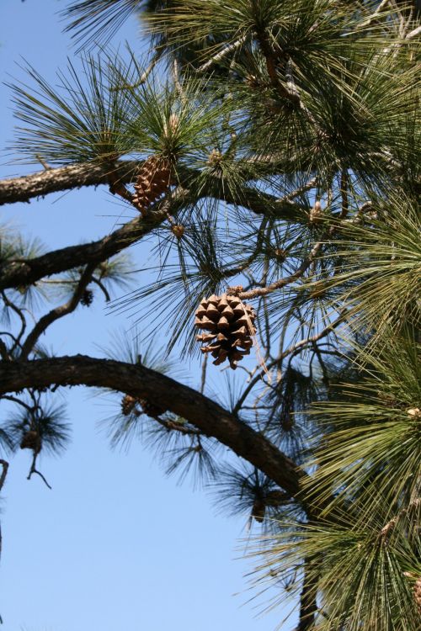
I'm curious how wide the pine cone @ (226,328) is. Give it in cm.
14
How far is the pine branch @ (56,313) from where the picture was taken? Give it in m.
4.14
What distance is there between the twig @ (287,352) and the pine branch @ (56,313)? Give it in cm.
107
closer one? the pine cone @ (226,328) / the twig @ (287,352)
pine cone
